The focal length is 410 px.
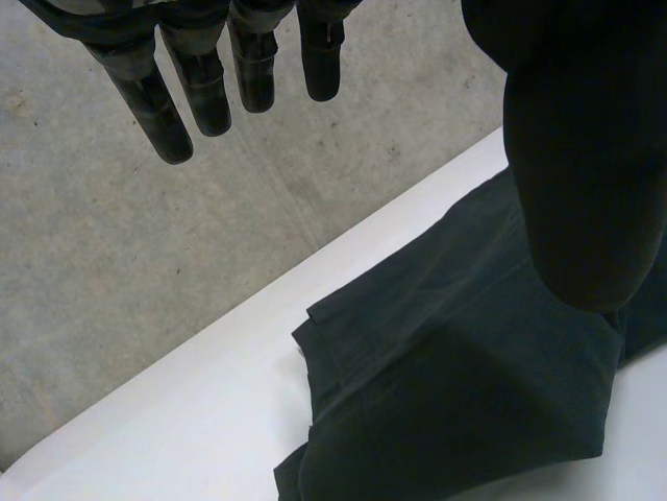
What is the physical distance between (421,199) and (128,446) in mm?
501

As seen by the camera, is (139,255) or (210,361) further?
(139,255)

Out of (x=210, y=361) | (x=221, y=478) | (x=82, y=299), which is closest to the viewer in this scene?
(x=221, y=478)

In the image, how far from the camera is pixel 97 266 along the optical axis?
602 mm

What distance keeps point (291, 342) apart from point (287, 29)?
50.6cm

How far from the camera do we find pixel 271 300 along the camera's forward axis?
1.970 ft

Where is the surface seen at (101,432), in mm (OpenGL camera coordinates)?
(-287, -220, -500)

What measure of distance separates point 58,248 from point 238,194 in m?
0.267

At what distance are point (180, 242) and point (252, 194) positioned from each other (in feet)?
0.445

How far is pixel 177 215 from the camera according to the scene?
24.82 inches

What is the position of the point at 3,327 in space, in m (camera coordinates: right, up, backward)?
(-0.467, -0.103, -0.572)

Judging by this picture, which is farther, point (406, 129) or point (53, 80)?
point (406, 129)

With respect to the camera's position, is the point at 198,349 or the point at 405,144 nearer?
the point at 198,349

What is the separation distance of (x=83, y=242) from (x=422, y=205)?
501 millimetres

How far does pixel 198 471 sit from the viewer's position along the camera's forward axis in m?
0.311

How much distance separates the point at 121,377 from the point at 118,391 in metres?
0.027

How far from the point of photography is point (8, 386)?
583 mm

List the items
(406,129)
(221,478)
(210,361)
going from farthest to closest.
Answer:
(406,129)
(210,361)
(221,478)

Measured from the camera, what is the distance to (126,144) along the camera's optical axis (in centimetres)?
59.6

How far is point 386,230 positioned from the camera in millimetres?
601

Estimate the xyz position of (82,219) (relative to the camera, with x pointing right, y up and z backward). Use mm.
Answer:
(-365, 50, -588)

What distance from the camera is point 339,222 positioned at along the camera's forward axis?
28.35 inches

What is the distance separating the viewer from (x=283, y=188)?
0.681m
